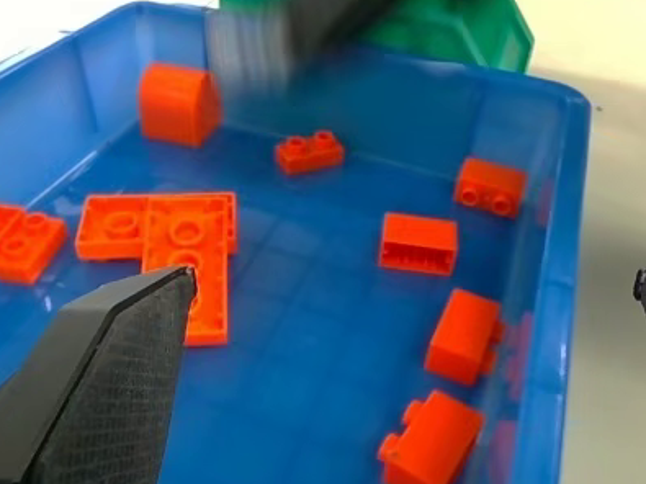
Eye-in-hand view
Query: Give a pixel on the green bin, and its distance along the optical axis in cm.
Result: <440, 17>, 28.9 cm
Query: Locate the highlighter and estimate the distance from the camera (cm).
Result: I don't see any highlighter in this image.
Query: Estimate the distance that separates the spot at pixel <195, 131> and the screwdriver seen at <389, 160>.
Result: I don't see a screwdriver.
